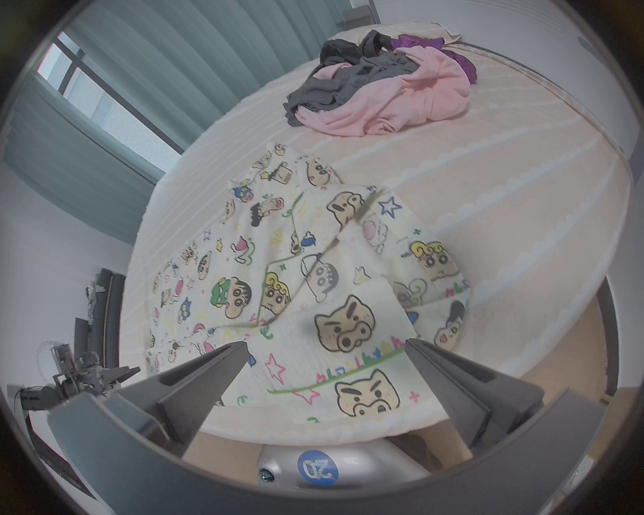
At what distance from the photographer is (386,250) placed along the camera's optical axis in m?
0.172

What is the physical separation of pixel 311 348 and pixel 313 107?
43.5 cm

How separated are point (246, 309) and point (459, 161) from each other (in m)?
0.337

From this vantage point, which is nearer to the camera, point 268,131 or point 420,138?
point 420,138

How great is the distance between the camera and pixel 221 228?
0.287 metres

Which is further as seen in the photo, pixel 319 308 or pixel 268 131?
pixel 268 131

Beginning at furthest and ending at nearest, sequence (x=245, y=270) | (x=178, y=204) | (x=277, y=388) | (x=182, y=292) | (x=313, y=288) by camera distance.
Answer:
1. (x=178, y=204)
2. (x=182, y=292)
3. (x=245, y=270)
4. (x=313, y=288)
5. (x=277, y=388)

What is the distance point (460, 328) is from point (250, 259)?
255 millimetres

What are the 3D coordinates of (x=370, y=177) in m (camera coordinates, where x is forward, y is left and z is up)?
(0.211, -0.064, 0.105)

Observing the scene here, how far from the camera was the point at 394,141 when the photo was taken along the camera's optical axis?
22.0 centimetres

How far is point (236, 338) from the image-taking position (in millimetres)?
180

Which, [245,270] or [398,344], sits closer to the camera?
[398,344]

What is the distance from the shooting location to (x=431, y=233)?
0.157 metres

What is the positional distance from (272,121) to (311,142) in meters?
0.244

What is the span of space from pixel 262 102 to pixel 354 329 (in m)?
0.879

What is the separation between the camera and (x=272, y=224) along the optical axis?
240 millimetres

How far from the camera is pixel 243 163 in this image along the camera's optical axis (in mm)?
370

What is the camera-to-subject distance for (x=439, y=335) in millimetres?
115

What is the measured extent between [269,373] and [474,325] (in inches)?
7.60

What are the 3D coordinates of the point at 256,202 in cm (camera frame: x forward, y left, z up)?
(27.3, 10.8, 9.3)

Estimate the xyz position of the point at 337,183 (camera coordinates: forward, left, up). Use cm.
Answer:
(21.4, -2.0, 9.6)

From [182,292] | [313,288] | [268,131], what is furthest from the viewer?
[268,131]

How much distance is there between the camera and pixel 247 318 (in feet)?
0.653
